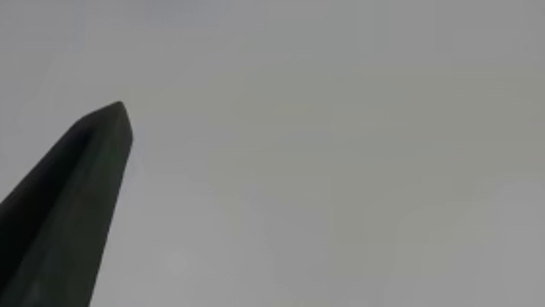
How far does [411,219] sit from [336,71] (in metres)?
0.120

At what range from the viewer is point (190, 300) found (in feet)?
0.867

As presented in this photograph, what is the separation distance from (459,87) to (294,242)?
0.146m

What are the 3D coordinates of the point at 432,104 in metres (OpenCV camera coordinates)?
(0.091, -0.028, 0.345)

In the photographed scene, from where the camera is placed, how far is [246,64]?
1.255 ft

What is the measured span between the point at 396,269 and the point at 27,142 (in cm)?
20.7

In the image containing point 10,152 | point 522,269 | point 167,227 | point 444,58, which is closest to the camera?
point 522,269

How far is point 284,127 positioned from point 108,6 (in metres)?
0.181

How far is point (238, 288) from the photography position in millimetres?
267

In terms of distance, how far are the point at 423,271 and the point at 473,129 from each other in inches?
3.90

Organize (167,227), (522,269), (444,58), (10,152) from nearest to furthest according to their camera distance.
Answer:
(522,269)
(167,227)
(10,152)
(444,58)

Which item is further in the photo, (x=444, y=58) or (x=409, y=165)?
(x=444, y=58)

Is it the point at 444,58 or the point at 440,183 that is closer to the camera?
the point at 440,183

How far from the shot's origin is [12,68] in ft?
1.294

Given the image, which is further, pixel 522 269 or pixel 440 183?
pixel 440 183

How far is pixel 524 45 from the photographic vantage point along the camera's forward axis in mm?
381

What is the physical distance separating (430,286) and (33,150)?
0.216 meters

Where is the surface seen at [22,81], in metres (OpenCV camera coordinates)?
(-0.149, -0.043, 0.384)

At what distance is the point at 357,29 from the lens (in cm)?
40.2

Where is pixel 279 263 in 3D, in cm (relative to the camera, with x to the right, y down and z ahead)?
(0.4, 4.9, 27.5)

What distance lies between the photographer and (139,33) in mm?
414

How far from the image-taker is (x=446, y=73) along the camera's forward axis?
36.4cm

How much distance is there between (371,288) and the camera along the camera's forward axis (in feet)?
0.860
